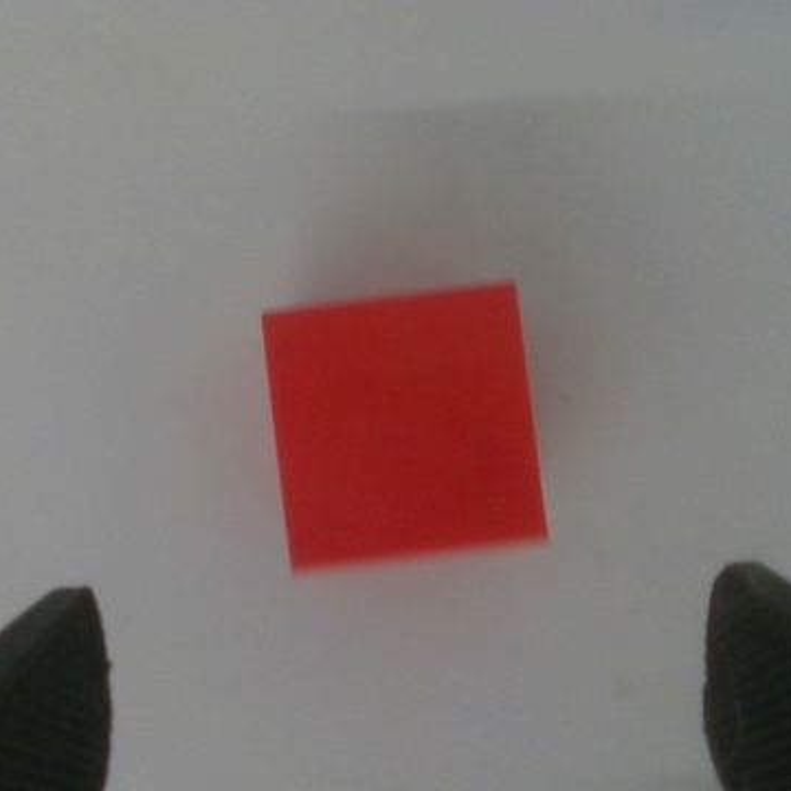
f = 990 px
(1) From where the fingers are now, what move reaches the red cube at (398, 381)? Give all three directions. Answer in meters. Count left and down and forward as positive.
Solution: (+0.001, -0.006, +0.080)
